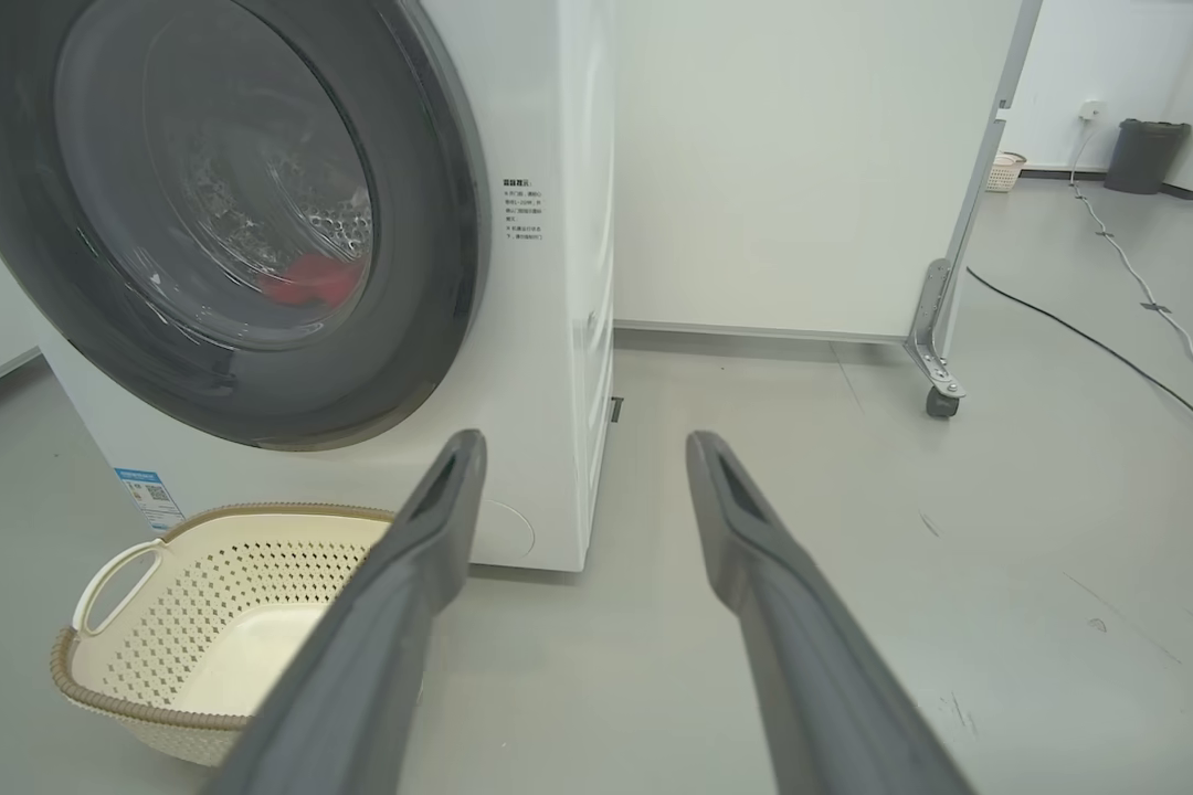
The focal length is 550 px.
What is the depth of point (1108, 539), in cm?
68.1
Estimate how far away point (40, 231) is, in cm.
46.6
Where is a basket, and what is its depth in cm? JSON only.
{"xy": [173, 669], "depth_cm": 53.4}
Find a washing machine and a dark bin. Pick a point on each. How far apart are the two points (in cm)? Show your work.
Washing machine: at (286, 183), depth ≈ 49.8 cm
Dark bin: at (1151, 139), depth ≈ 189.0 cm
Gap in the image plane ≈ 257.9 cm
Depth gap = 189.0 - 49.8 = 139.2 cm
Total distance = √(gap in the image plane² + depth gap²) = √(257.9² + 139.2²) = 293.1 cm
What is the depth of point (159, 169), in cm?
49.4
